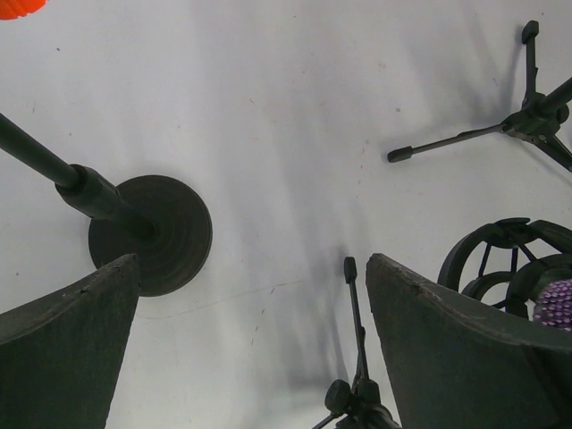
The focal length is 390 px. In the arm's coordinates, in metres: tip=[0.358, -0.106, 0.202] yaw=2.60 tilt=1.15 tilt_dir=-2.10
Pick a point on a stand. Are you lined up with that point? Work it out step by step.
Stand: pixel (531, 125)
Going straight down, the gripper lands at: (262, 299)
Error right in the image ≈ 0.236 m
Error up in the image ≈ 0.145 m
Image right, in the arm's axes = (cos(yaw), sin(yaw)) = (cos(2.60), sin(2.60)) = (-0.857, 0.516)
Image up, in the arm's axes = (-sin(yaw), cos(yaw)) = (-0.516, -0.857)
Move = error right × image right + error up × image up = 0.236 × (-0.857, 0.516) + 0.145 × (-0.516, -0.857) = (-0.277, -0.002) m
Target = tip + move = (0.358, -0.106) + (-0.277, -0.002) = (0.081, -0.108) m
Length of the move = √((-0.277)² + (-0.002)²) = 0.277 m
Lined up (within 0.02 m)? 0.277 ≥ 0.02, so no
